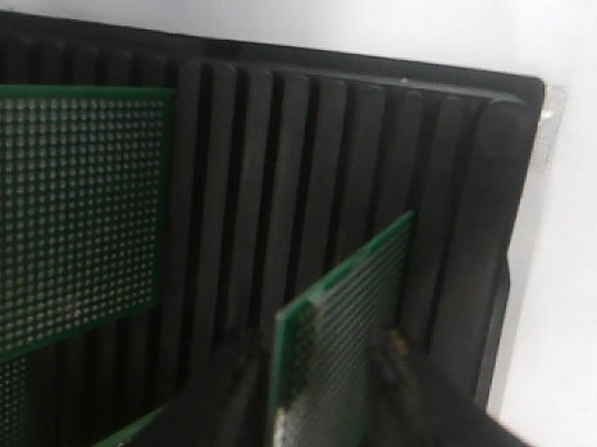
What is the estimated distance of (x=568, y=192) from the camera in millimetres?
184

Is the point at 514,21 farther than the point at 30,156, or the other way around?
the point at 514,21

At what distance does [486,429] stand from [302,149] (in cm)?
9.2

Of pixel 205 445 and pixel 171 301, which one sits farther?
pixel 171 301

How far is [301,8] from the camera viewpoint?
0.622 feet

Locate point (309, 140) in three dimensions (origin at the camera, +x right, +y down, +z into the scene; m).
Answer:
(0.003, -0.021, 0.161)

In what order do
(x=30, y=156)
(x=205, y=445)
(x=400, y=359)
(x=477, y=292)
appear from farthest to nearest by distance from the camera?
1. (x=477, y=292)
2. (x=30, y=156)
3. (x=400, y=359)
4. (x=205, y=445)

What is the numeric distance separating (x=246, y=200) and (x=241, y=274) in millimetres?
21

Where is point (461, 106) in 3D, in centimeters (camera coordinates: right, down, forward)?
(3.9, -2.8, 15.0)

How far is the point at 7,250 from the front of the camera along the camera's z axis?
137 mm

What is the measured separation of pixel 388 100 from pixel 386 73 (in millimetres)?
33

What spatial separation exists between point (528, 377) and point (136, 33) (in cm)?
15.8

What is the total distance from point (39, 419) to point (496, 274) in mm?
143

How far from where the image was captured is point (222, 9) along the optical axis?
19.4 centimetres

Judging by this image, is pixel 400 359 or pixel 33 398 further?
pixel 33 398

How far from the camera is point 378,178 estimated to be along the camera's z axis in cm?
16.0

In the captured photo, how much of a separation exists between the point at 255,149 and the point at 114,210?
38 mm

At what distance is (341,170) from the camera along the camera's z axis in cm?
16.1

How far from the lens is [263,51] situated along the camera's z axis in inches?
7.53

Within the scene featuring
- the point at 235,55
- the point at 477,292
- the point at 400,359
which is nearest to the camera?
the point at 400,359

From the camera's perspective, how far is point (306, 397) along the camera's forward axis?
11.7cm

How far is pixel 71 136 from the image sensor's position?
0.142 metres

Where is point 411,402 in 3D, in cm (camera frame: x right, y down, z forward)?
(1.7, 2.7, 9.4)
